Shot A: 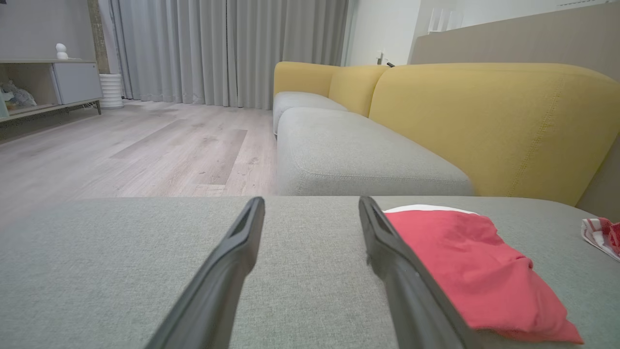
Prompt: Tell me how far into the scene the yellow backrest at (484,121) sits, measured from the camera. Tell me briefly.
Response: Somewhere near 724 millimeters.

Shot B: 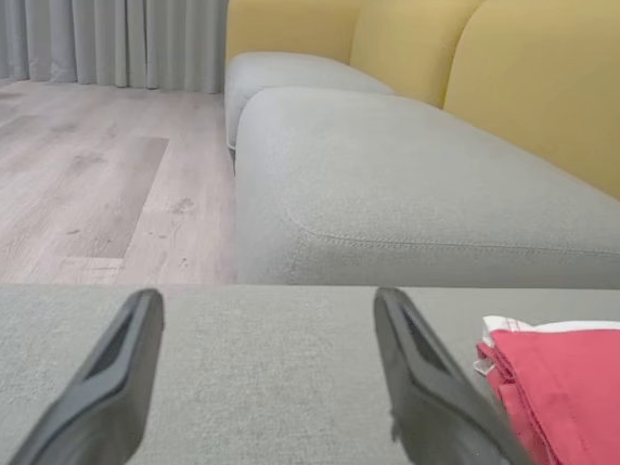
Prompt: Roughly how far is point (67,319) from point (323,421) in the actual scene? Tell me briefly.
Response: Close to 182 millimeters.

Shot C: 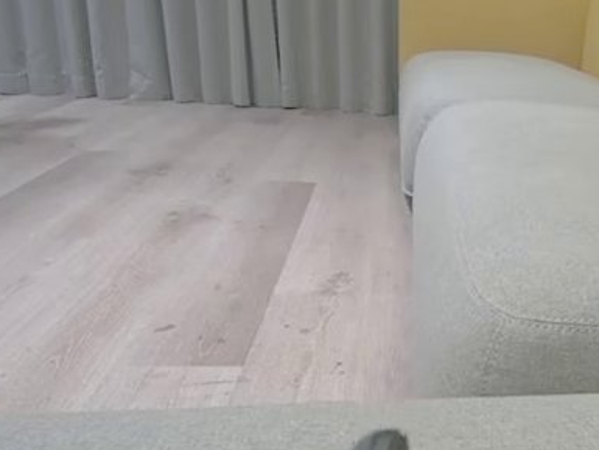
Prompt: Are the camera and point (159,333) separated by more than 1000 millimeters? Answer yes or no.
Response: yes

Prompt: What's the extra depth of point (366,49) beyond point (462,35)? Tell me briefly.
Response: Point (366,49) is farther by 750 millimeters.

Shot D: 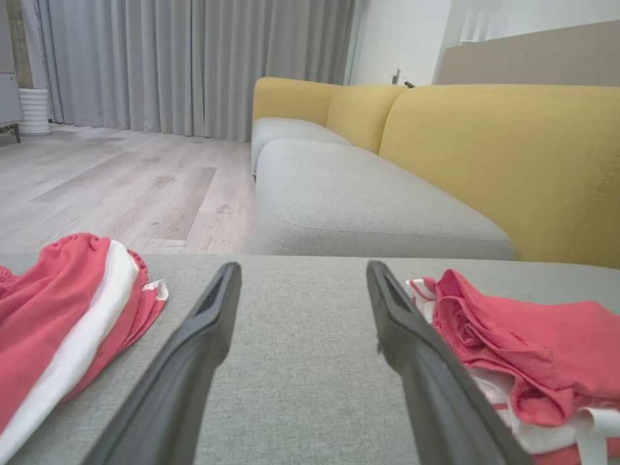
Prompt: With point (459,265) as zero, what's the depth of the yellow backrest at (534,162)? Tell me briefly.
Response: by 302 millimeters

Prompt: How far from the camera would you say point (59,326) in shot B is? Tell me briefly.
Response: Roughly 317 millimeters from the viewpoint.

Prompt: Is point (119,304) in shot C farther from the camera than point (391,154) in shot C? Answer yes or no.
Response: no

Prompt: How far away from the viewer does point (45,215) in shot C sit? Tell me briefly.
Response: That's 2038 millimeters.

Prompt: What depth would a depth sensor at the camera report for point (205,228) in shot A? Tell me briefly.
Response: Roughly 291 millimeters.

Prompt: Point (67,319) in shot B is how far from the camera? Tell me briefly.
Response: That's 326 millimeters.

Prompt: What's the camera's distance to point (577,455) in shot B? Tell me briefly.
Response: It's roughly 209 millimeters from the lens.

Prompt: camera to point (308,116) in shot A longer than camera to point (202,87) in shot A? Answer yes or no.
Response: no

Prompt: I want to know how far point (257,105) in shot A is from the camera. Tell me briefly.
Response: I'd estimate 3457 millimeters.

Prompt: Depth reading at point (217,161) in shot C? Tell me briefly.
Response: Approximately 2609 millimeters.

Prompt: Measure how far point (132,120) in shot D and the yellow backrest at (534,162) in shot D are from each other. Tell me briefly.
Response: About 3565 millimeters.

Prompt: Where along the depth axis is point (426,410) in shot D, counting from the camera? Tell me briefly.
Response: 63 millimeters.

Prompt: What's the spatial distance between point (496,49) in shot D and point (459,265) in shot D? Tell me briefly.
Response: Roughly 1327 millimeters.

